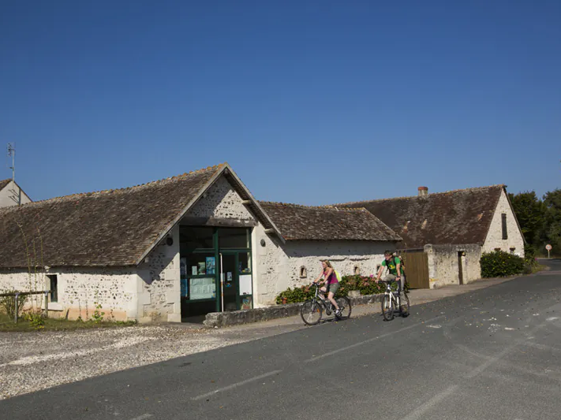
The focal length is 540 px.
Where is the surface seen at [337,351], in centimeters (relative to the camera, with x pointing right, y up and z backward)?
(102, -255, -968)

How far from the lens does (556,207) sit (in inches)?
2974

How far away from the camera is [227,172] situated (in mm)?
17746

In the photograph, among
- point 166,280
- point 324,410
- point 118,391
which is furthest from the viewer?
point 166,280

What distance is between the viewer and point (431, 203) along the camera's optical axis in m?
39.9

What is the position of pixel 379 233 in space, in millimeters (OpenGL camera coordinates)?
(4620, -1112, -25222)

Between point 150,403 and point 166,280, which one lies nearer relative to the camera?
point 150,403

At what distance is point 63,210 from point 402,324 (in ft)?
46.2

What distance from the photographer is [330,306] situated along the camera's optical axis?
48.7ft

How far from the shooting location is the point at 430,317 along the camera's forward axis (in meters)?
14.4

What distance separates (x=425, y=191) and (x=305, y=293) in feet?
84.9

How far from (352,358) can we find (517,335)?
167 inches

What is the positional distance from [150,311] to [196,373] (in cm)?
717

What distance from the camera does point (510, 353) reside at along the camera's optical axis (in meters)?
9.13

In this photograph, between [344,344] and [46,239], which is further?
[46,239]

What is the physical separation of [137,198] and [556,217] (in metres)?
69.2

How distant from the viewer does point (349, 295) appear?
845 inches

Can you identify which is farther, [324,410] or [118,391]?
[118,391]

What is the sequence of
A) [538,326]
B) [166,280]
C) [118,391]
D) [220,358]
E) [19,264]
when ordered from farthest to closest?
[19,264] > [166,280] > [538,326] > [220,358] > [118,391]

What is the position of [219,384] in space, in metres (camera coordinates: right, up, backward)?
(-0.83, -2.39, -7.30)

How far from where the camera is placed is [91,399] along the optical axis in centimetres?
676

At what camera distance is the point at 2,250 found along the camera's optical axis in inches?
796

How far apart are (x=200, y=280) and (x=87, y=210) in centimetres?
584
